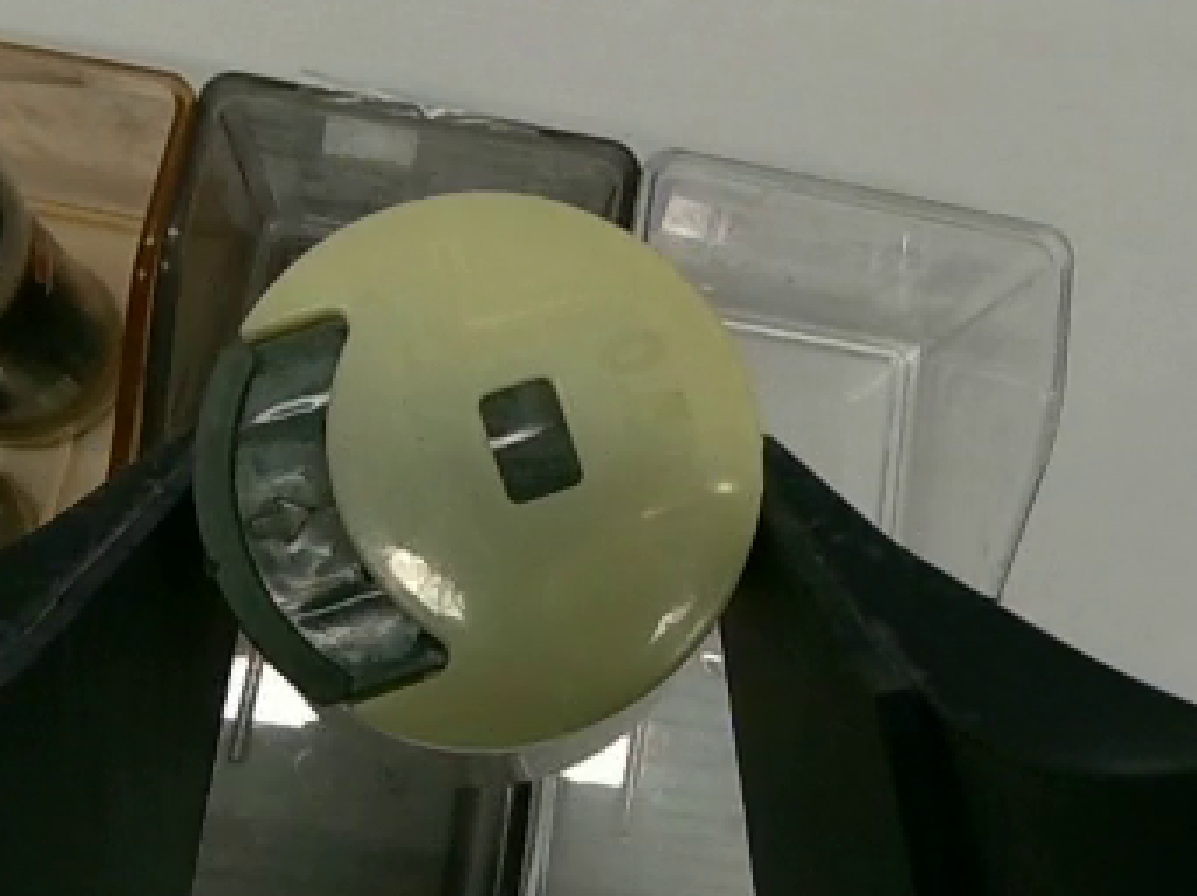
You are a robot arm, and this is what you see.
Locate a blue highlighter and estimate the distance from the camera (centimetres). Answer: blue highlighter not visible
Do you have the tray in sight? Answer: yes
